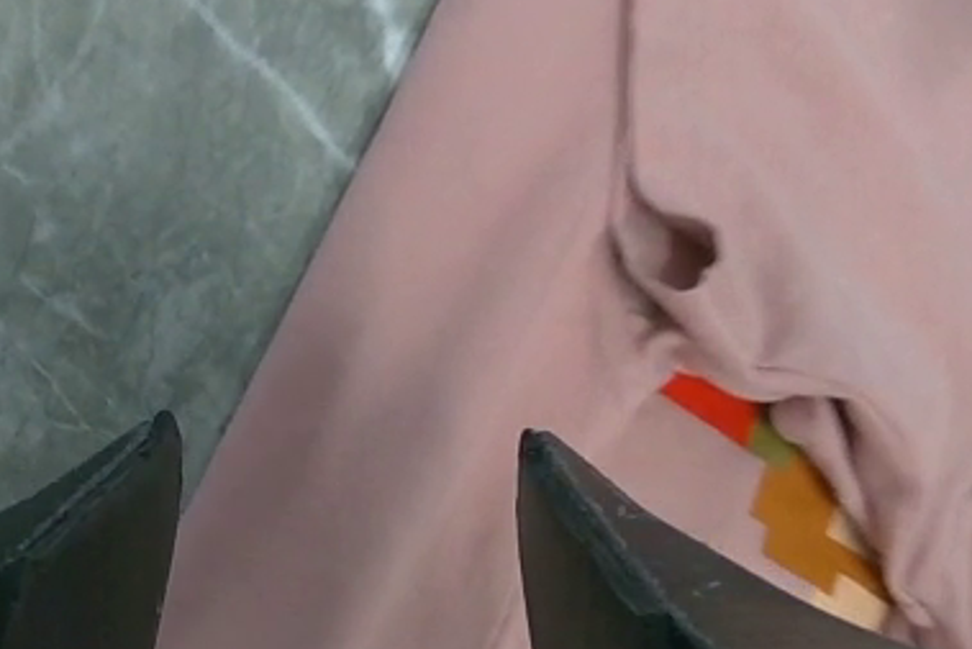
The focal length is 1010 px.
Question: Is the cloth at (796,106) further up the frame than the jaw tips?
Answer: Yes.

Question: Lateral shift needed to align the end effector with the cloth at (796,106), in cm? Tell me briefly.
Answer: 11.4cm right, approximately.

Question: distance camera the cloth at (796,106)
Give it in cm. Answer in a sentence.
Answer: It's about 26.8cm away.

